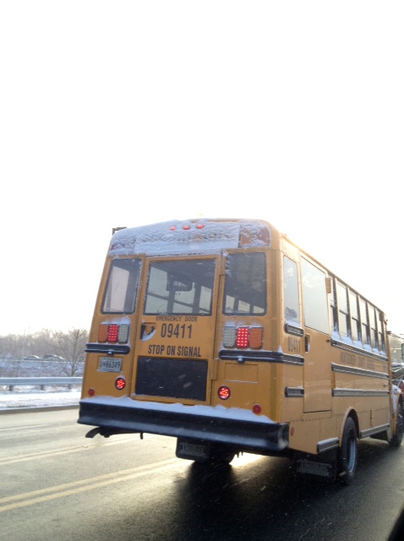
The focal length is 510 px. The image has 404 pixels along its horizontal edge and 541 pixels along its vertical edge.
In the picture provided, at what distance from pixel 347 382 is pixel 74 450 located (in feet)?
14.6

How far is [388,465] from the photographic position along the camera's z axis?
859cm

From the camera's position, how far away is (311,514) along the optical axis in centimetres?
545

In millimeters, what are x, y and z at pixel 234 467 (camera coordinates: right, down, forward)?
(489, 2968, 7637)

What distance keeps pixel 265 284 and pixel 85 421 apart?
2.60 m

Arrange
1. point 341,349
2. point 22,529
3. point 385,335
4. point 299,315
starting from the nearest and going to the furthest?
point 22,529
point 299,315
point 341,349
point 385,335

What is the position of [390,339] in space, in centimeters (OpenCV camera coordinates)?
(415, 152, 1120)

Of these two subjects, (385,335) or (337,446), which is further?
(385,335)

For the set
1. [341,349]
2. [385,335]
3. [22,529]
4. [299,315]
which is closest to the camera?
[22,529]

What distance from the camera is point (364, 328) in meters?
8.93

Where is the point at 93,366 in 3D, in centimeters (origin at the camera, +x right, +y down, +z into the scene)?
(-129, 114, 601)

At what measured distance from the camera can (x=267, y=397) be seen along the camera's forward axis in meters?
5.01

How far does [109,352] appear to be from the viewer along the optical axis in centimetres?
595

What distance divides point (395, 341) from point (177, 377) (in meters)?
7.82

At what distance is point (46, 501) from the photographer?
5.23 metres

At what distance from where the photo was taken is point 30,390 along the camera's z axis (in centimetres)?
2219

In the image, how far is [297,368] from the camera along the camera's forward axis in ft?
17.9

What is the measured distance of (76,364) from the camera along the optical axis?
2889 centimetres

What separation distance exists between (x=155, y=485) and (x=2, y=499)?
181 cm

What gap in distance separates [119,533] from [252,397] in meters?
1.72

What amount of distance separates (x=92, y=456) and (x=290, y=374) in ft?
13.3

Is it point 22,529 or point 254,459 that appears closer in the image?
point 22,529

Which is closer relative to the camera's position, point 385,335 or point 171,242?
point 171,242
